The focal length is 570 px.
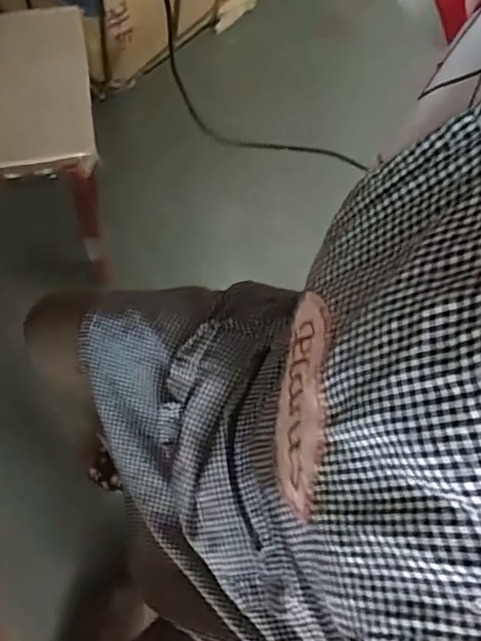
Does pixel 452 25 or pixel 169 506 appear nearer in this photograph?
pixel 452 25

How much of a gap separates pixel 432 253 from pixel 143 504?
39.9cm

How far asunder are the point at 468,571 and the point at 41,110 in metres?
0.740

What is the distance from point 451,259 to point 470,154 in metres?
0.047

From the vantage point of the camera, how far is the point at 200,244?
1.216m

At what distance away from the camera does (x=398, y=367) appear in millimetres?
218

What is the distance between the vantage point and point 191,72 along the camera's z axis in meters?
1.410

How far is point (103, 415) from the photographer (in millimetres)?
569

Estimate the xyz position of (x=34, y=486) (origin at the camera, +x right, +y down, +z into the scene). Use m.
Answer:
(-0.391, 0.316, 1.025)

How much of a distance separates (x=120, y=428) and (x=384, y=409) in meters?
0.389

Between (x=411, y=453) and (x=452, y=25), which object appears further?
(x=452, y=25)

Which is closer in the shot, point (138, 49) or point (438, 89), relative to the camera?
point (438, 89)

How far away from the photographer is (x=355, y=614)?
0.231m

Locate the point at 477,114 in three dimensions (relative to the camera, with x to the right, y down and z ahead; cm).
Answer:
(8.8, -7.8, 23.8)

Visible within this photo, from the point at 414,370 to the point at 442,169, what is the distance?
0.090m

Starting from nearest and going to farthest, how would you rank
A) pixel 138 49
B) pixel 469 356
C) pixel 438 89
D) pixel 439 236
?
pixel 469 356
pixel 439 236
pixel 438 89
pixel 138 49

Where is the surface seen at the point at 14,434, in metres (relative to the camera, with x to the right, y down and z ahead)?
(-0.432, 0.218, 1.031)

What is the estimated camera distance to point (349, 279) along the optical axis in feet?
0.939

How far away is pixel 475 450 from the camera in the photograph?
0.616 feet

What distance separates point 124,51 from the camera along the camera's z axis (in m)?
1.131

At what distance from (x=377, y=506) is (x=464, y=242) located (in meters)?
0.104

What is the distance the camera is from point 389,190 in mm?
276

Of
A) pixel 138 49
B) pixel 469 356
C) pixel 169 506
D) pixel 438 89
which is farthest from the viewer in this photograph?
pixel 138 49
